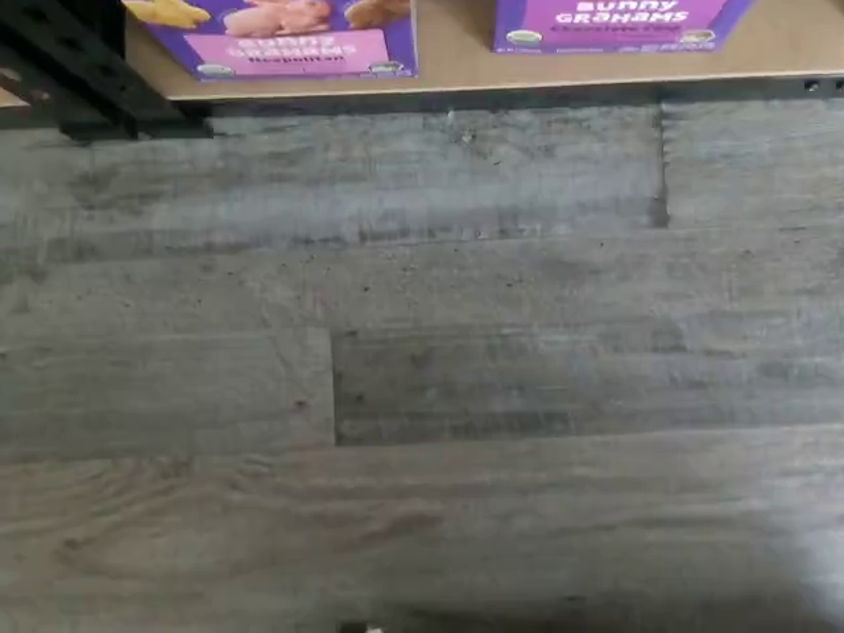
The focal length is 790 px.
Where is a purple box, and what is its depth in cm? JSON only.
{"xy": [541, 27], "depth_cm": 45.7}
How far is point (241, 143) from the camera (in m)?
0.576
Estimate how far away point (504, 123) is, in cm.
56.9
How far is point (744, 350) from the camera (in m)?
0.552
